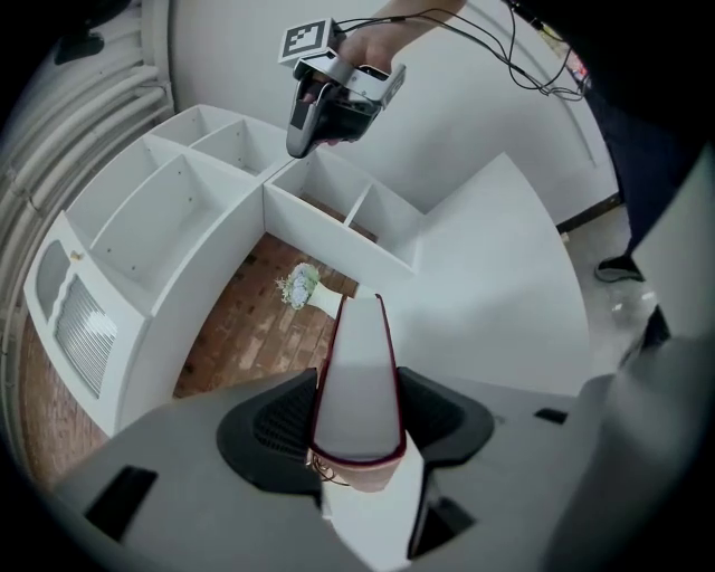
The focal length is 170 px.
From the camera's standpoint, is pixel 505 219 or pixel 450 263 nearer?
pixel 505 219

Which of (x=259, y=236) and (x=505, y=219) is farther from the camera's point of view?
(x=259, y=236)

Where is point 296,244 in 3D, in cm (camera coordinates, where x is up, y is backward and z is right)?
(15.1, -58.7, -22.1)

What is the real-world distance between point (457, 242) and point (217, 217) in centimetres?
82.4

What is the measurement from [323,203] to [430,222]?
18.80 inches

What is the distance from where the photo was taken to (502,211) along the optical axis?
11.40 inches

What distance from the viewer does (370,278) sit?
627 mm

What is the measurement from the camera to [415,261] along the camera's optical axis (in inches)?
20.43

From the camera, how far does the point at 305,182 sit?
637 millimetres

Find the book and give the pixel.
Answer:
(359, 369)

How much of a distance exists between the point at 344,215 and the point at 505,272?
67.2 centimetres

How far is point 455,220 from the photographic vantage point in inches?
17.39

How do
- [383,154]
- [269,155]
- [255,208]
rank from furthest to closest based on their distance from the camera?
[269,155] → [383,154] → [255,208]

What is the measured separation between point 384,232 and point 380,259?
12.46 inches

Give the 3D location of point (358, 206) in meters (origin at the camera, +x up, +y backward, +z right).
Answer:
(0.243, -0.489, 0.003)

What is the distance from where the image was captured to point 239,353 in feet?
1.61

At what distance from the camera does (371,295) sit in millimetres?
669

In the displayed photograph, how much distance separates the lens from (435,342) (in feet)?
1.07
